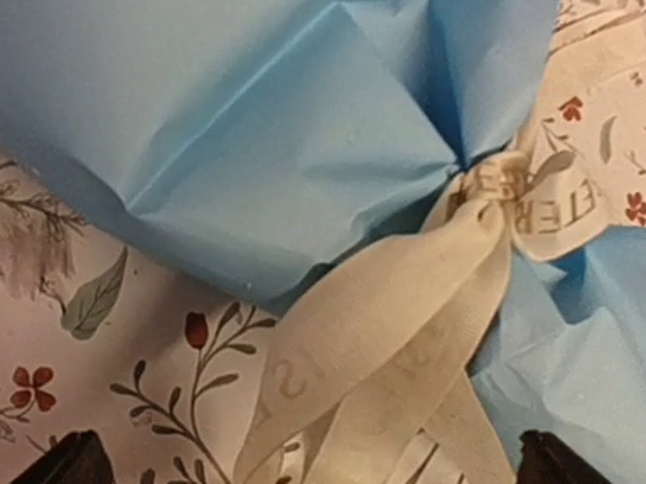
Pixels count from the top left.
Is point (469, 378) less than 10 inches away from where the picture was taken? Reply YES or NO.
YES

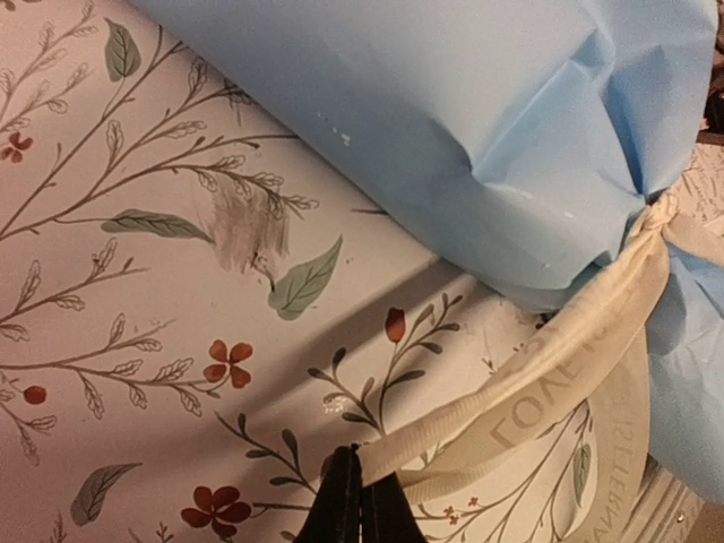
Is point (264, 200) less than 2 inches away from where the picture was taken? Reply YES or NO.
NO

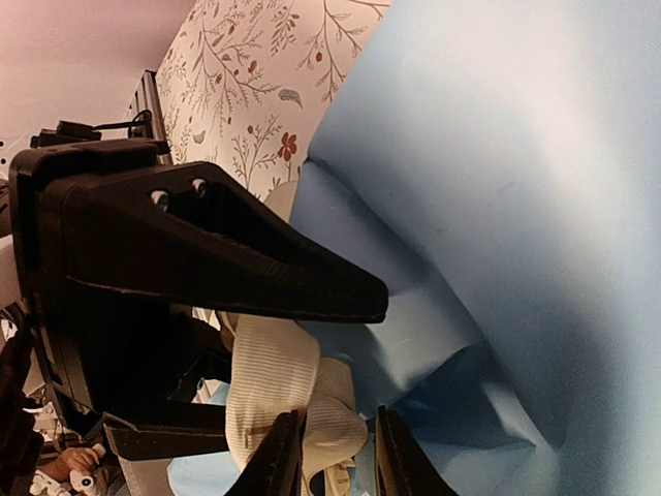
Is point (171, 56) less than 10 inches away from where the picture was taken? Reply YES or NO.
NO

